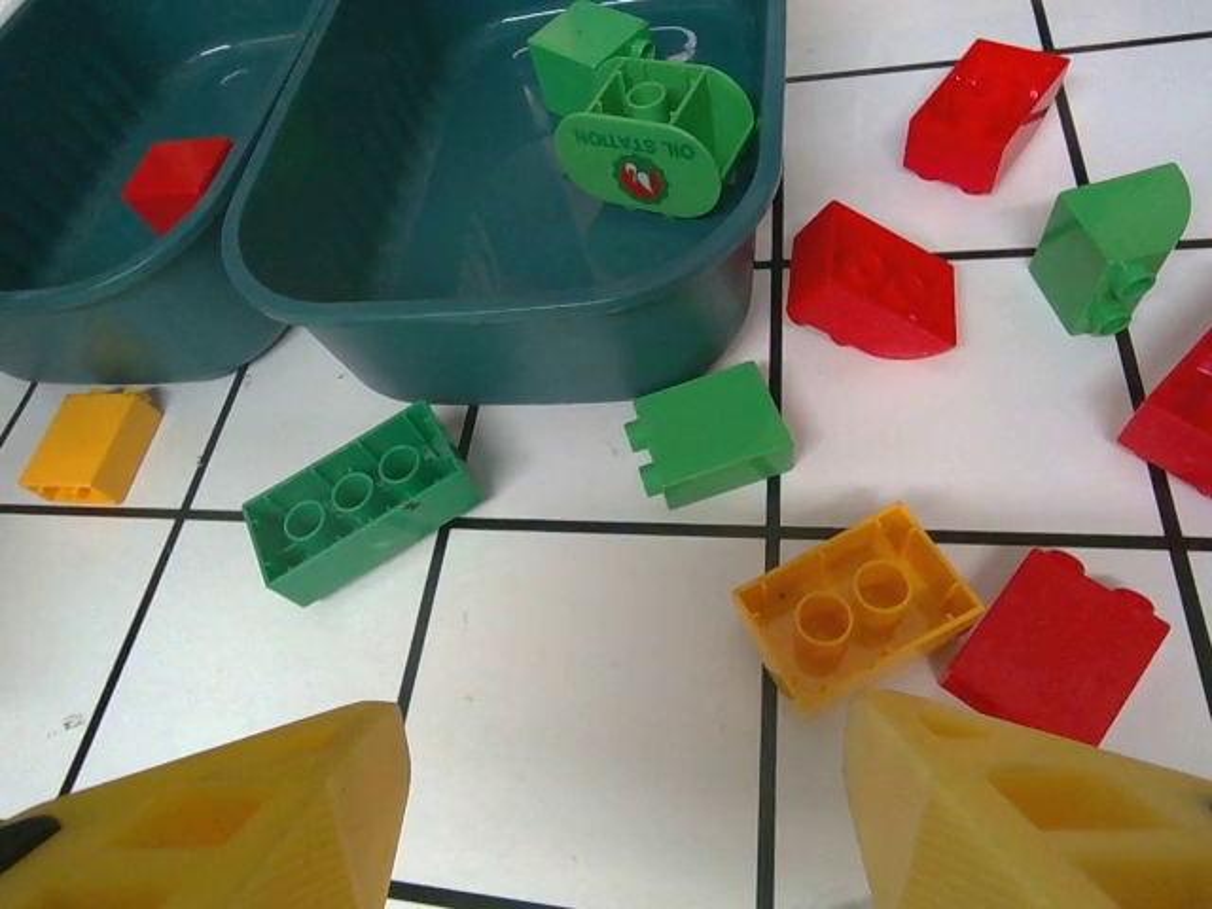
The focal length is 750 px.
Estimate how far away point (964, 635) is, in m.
0.184
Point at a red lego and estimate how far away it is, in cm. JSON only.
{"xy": [1053, 661], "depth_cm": 16.6}
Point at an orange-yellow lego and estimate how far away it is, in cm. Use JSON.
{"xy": [877, 597], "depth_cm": 18.4}
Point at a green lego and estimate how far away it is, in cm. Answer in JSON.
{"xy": [712, 430], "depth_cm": 21.2}
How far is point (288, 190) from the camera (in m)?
0.243
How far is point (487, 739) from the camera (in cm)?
19.8
